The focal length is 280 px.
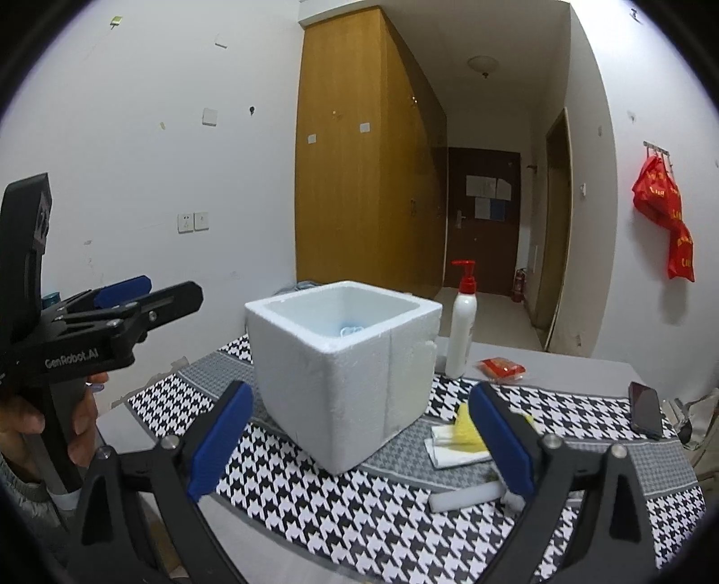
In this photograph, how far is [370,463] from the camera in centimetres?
27.9

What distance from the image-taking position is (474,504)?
0.21 meters

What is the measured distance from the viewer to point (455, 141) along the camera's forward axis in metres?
3.17

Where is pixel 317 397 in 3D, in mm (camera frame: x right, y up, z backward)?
(-37, -79, -228)

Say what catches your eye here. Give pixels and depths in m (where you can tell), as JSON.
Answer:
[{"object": "folded white cloth", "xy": [448, 453], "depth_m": 0.276}, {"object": "houndstooth cloth", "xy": [315, 508], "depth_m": 0.217}, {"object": "white foam roll", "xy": [463, 497], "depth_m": 0.211}, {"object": "table", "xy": [584, 373], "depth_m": 0.409}, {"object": "white foam box", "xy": [346, 373], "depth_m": 0.220}, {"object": "yellow sponge", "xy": [468, 427]}]

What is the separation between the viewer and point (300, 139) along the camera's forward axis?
1491 mm

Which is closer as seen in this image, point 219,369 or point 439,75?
point 219,369

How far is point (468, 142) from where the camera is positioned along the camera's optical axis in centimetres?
309.4

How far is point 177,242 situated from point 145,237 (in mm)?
164

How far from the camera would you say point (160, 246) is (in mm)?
903

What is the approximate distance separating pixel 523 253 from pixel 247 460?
388.6 cm

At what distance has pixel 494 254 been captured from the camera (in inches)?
134.80

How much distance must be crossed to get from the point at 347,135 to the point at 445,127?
8.160 feet

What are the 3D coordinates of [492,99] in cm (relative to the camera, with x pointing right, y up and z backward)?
(158.0, 245.5, -230.8)

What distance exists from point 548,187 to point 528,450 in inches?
115.22

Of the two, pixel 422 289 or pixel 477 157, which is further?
pixel 477 157

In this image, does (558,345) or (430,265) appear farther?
(430,265)

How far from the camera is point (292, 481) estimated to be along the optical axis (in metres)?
0.25
